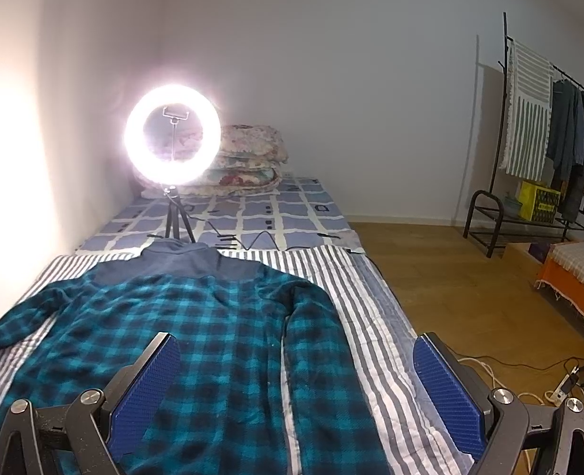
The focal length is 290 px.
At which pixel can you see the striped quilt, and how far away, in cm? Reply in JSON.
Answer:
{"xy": [373, 340], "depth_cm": 51.3}

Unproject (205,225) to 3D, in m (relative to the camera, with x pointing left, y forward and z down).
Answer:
(0.313, 1.045, -0.044)

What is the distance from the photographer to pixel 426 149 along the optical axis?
199.5cm

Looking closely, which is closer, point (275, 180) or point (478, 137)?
point (275, 180)

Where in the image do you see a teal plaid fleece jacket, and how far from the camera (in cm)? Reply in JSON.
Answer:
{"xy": [188, 364], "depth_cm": 43.1}

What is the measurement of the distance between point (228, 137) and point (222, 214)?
15.52 inches

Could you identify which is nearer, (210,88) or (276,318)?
(276,318)

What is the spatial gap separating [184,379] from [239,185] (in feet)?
3.548

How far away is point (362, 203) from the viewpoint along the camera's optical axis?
2124mm

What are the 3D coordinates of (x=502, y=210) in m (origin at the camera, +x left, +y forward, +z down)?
(-1.356, 1.562, -0.197)

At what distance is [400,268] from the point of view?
1508 mm

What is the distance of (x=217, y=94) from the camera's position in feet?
5.722

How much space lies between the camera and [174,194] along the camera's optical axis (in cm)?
80.4

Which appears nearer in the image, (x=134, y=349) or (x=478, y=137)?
(x=134, y=349)

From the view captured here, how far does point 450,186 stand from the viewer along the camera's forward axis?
211.6 centimetres

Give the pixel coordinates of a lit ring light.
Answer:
[173,136]

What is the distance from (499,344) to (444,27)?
2157 mm

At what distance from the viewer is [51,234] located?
736mm

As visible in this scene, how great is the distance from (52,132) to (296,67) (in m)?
1.513

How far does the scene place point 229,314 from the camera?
0.566 meters
